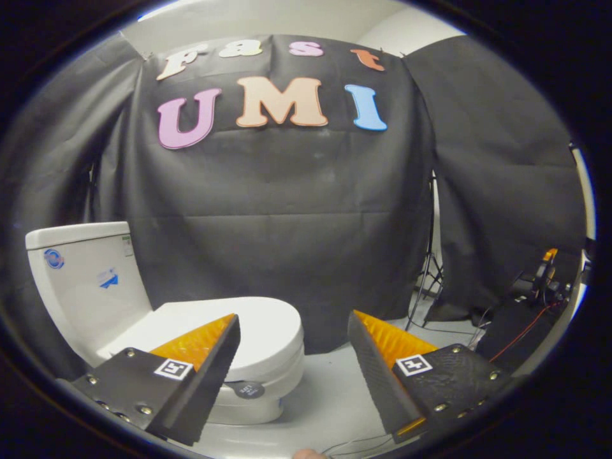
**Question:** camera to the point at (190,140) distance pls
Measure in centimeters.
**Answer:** The camera is 67.3 cm from the point at (190,140).

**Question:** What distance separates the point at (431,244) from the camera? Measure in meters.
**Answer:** It's about 0.884 m away.

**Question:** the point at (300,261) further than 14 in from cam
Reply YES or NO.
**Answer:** YES.

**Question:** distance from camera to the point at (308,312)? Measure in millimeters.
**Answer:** Somewhere near 763 mm.

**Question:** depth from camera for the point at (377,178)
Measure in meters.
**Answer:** 0.759 m or so.

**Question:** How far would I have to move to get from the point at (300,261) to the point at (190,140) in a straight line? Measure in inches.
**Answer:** roughly 27.6 in

